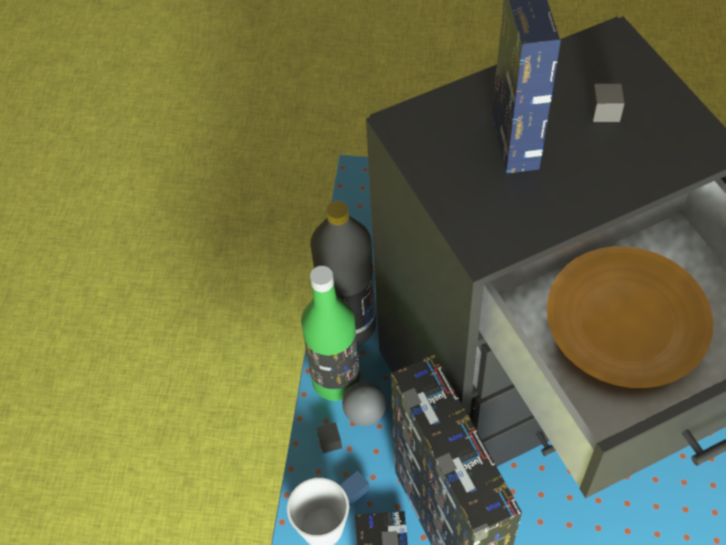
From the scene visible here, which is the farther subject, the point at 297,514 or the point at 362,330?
the point at 362,330

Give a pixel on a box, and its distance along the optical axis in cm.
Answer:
[524, 81], 98.5 cm

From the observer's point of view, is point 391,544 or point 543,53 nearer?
point 543,53

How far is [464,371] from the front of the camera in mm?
1198

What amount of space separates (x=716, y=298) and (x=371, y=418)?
0.556m

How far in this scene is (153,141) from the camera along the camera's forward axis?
2686mm

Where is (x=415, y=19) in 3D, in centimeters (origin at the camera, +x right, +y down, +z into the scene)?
(14.9, -72.2, 289.4)

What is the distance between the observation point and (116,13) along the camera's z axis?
295.9cm

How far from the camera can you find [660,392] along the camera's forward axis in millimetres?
1099

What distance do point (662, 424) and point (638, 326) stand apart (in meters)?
0.204

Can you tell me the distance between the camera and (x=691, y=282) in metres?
1.151

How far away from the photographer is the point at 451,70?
2781mm

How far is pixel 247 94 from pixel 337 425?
4.721ft

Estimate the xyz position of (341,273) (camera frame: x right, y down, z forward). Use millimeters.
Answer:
(-30, 2, 1442)

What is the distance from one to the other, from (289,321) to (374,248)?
3.368ft

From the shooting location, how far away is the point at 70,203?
2583 mm

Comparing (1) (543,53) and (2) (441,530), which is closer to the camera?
(1) (543,53)

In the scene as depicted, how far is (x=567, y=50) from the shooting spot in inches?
47.26
